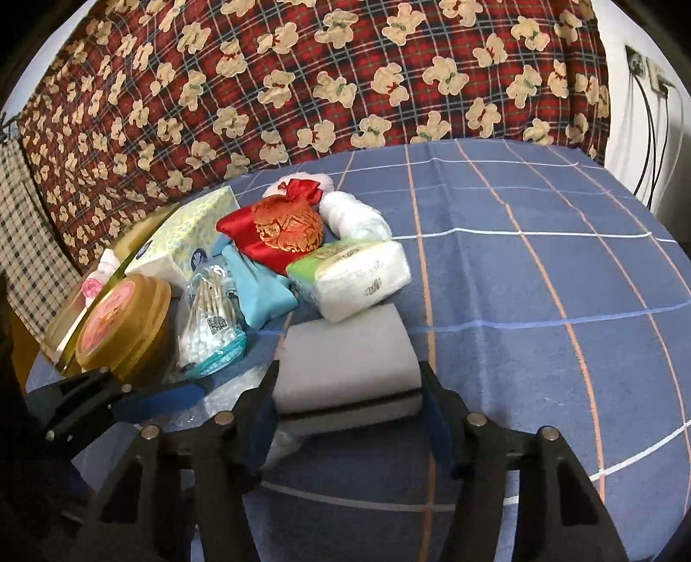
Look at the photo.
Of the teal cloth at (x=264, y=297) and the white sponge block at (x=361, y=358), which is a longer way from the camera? teal cloth
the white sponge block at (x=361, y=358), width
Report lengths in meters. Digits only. 0.055
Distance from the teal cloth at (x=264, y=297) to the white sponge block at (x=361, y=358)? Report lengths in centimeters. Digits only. 8.8
